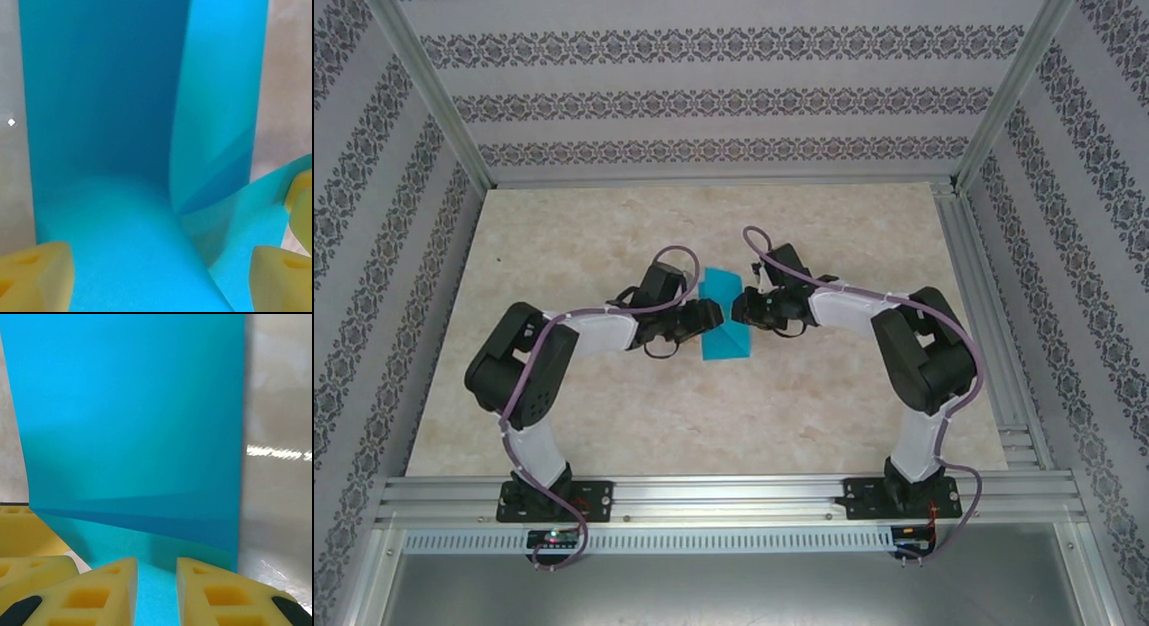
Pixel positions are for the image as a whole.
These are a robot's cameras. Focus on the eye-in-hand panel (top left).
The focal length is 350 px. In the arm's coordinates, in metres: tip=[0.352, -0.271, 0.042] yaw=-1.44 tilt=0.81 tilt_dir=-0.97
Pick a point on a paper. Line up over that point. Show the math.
Paper: pixel (103, 93)
Spot straight below the gripper: (107, 231)
Offset right in the image ~ 0.000 m
Offset up in the image ~ 0.043 m
Image right, in the arm's axes = (cos(yaw), sin(yaw)) = (cos(-1.44), sin(-1.44)) = (0.130, -0.991)
Image up, in the arm's axes = (-sin(yaw), cos(yaw)) = (0.991, 0.130)
Move = offset right * image right + offset up * image up = 0.000 * (0.130, -0.991) + 0.043 * (0.991, 0.130) = (0.043, 0.006) m
New position = tip + move = (0.352, -0.271) + (0.043, 0.006) = (0.395, -0.265) m
Length of the move = sqrt(0.043**2 + 0.006**2) = 0.043 m
Lined up already (within 0.02 m)? 0.043 >= 0.02, so no
